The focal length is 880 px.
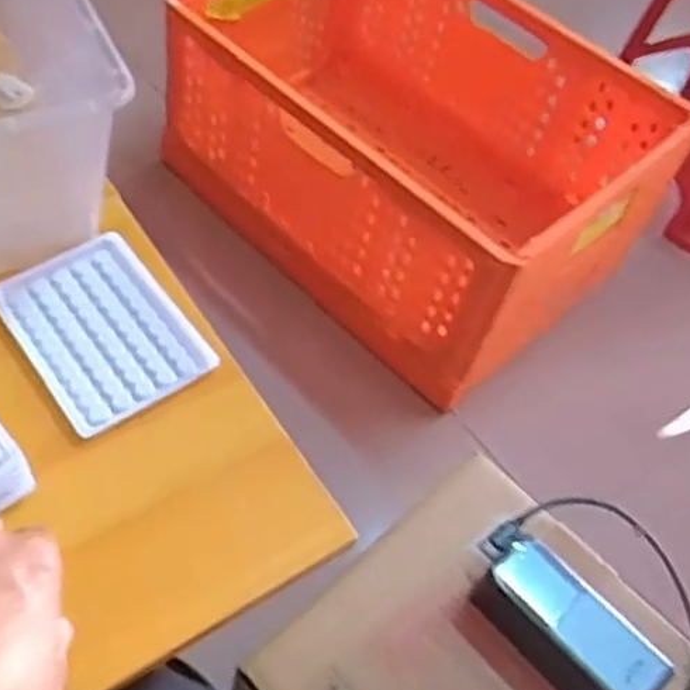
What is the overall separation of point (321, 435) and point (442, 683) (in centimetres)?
44.8

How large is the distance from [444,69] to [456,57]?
33 millimetres

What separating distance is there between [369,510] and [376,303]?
246 millimetres

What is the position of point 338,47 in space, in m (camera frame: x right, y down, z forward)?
(-0.011, -0.463, 1.347)

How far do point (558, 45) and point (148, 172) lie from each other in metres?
0.586

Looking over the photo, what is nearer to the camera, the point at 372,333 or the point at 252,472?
the point at 252,472

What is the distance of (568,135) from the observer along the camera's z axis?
1.175 metres

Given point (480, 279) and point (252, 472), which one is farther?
point (480, 279)

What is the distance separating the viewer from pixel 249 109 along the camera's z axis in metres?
1.069

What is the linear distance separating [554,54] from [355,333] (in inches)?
16.80

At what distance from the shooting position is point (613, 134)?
1132 mm

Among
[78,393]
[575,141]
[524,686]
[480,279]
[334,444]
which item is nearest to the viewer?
[78,393]

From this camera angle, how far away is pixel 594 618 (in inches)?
25.35

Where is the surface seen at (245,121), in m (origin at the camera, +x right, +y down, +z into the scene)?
(-0.125, -0.281, 1.083)

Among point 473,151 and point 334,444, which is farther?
point 473,151

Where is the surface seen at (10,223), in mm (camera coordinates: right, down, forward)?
(-224, -82, 566)

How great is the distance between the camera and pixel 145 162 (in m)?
1.272

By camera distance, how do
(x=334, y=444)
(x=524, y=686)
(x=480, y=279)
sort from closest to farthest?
(x=524, y=686) < (x=480, y=279) < (x=334, y=444)

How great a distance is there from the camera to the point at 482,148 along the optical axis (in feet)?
4.163

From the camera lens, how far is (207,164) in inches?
46.20

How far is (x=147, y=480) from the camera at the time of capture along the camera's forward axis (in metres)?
0.544

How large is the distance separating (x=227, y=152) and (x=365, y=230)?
0.783ft

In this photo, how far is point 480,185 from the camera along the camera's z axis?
128.2 cm
